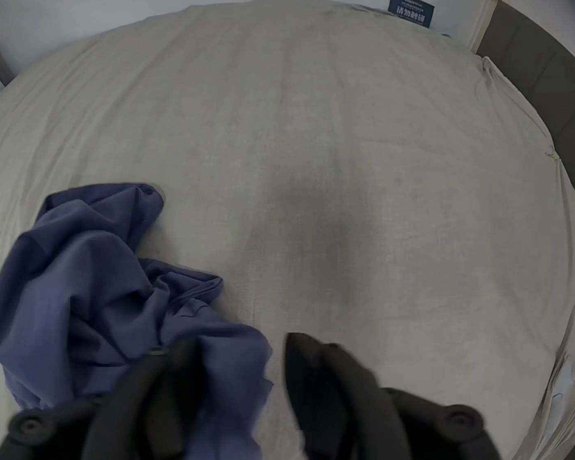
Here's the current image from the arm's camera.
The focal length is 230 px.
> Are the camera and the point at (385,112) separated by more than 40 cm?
no
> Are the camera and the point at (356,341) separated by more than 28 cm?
no
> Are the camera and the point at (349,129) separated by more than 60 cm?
no
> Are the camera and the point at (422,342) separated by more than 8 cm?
yes
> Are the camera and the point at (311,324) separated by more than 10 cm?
yes
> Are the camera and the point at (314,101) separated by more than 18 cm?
yes
